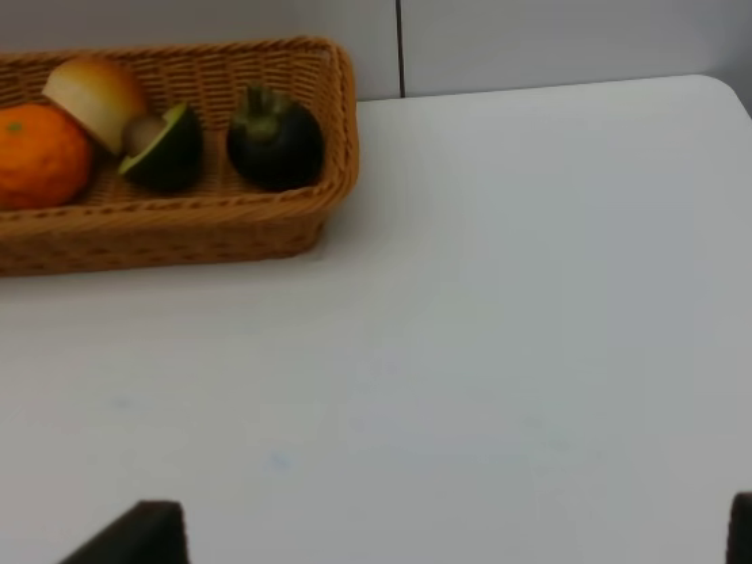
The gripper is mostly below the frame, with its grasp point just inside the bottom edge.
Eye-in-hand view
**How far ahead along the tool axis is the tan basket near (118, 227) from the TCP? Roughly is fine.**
36 centimeters

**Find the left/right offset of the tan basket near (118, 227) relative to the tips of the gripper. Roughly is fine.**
left 18 centimeters

